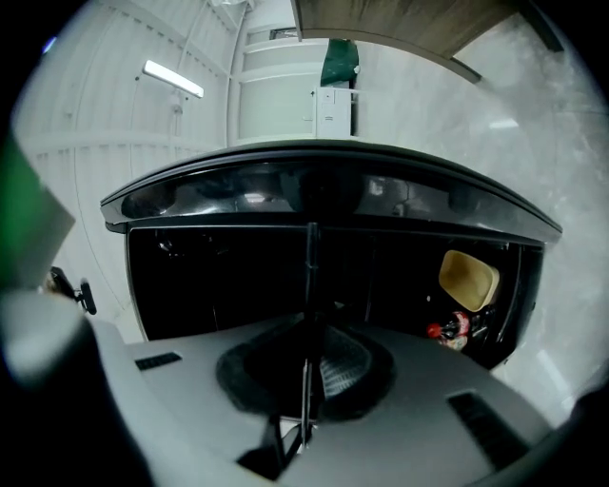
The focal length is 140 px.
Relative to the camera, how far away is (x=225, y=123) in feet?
7.591

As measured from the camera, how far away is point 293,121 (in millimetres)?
2362

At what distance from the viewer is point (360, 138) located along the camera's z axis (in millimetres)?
1997

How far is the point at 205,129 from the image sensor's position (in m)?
1.976

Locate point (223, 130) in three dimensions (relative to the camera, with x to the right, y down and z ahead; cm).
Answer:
(-184.7, -241.2, 235.0)

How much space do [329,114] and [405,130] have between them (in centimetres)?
172.1

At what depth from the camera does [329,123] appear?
1.990m

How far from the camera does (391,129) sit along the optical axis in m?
1.031

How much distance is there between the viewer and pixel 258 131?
8.153ft

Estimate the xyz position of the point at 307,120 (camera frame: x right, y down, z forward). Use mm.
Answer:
(-28, -2428, 2339)

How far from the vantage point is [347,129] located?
2.017 m

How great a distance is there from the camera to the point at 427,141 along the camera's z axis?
0.624m

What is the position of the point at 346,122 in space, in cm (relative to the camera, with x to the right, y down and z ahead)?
(62.9, -202.4, 195.2)
